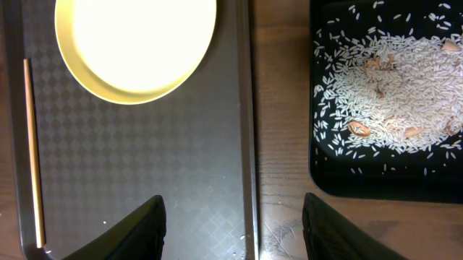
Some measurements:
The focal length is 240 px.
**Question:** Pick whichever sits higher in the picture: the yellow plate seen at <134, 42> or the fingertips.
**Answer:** The yellow plate seen at <134, 42>

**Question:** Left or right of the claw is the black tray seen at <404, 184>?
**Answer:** right

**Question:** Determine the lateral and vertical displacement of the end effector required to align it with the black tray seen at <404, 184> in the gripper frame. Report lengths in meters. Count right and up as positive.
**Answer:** [0.16, -0.07]

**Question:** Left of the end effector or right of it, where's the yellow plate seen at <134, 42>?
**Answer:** left

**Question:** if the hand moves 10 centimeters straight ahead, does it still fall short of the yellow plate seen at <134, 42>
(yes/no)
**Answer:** Yes

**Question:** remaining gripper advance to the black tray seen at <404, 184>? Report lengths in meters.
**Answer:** 0.10

